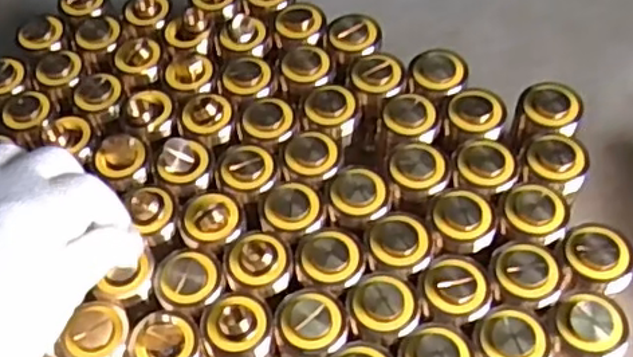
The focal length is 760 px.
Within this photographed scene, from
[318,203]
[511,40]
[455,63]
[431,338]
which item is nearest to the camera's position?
[431,338]

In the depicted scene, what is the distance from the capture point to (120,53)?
0.520m

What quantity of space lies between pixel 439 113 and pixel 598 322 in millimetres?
159

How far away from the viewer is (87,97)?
0.491 meters

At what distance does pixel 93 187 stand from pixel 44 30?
0.199 meters

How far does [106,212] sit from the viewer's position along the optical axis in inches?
15.52

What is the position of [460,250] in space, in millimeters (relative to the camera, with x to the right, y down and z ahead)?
(81, 41, 433)

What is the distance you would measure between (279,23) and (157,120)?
0.110 meters

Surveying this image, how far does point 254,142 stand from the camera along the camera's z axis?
476 millimetres

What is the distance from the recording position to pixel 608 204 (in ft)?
1.653

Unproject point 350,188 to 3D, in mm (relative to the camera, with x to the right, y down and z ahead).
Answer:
(19, 6, 440)

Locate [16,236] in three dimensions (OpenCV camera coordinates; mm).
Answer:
(-138, 27, 339)

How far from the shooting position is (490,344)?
0.385m

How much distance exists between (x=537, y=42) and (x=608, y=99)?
69mm

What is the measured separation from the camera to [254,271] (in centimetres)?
41.7

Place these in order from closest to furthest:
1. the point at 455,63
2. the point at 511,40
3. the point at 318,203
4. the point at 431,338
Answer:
the point at 431,338
the point at 318,203
the point at 455,63
the point at 511,40

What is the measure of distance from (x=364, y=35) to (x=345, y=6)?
0.106 m

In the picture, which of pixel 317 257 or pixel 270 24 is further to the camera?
pixel 270 24

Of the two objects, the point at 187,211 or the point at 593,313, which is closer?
the point at 593,313

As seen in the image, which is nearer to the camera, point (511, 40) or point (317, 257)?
point (317, 257)

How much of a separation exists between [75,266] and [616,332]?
272 mm

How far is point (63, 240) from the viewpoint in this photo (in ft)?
1.188

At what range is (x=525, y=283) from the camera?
0.409 m
